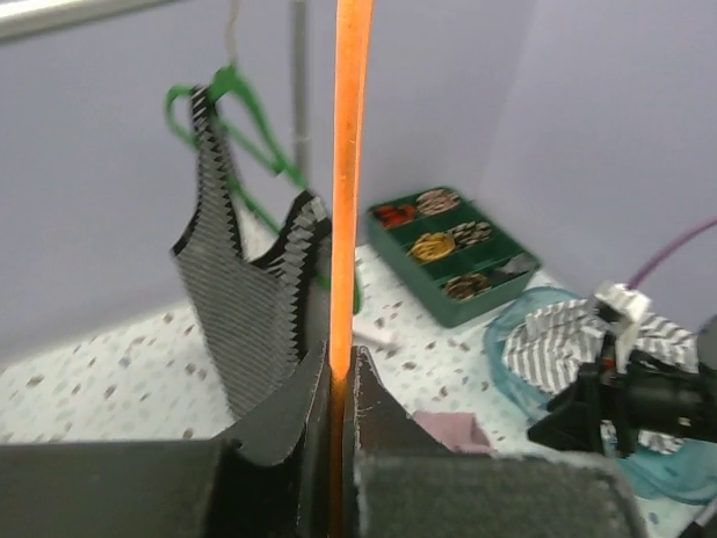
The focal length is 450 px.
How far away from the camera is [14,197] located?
58.6 cm

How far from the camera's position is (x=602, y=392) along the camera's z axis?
38.7cm

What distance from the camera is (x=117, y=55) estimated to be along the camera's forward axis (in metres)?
0.553

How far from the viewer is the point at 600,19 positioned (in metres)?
0.776

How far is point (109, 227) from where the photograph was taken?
2.229ft

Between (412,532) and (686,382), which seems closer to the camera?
(412,532)

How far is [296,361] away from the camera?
1.405 ft

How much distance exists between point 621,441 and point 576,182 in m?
0.643

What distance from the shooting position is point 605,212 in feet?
2.869

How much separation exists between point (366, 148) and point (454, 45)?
0.244m

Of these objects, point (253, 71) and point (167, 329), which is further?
point (167, 329)

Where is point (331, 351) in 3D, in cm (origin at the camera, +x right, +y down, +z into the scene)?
(-0.7, 2.2, 12.2)

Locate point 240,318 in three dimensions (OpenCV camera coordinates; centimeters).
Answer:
(-13.1, 5.5, 50.7)

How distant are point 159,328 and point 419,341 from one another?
17.67 inches

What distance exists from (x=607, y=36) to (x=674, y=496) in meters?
0.729

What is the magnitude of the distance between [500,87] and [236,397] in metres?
0.809

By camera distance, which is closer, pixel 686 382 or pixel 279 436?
pixel 279 436

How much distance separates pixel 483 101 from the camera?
0.952 metres

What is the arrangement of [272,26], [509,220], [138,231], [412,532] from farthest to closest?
[509,220]
[138,231]
[272,26]
[412,532]

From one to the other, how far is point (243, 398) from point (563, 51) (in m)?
0.835

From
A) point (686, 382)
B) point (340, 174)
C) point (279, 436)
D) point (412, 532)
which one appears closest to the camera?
point (412, 532)

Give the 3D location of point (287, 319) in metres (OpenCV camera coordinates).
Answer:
(-0.065, 0.046, 0.416)

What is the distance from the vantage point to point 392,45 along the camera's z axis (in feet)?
2.464
